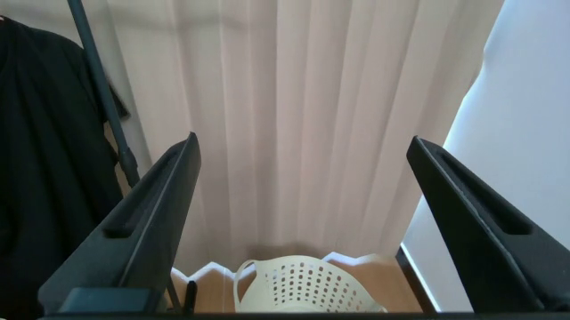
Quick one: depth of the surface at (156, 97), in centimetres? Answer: Depth: 81.4 cm.
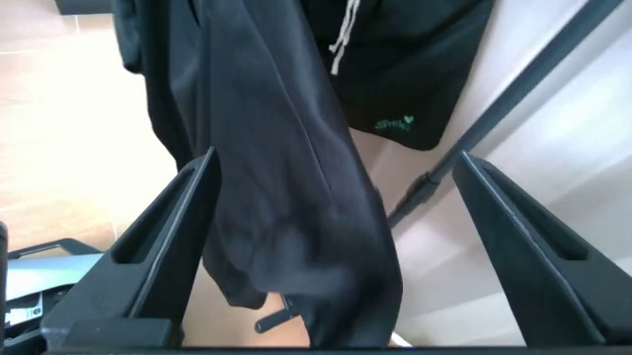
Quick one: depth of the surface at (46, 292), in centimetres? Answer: Depth: 77.4 cm.
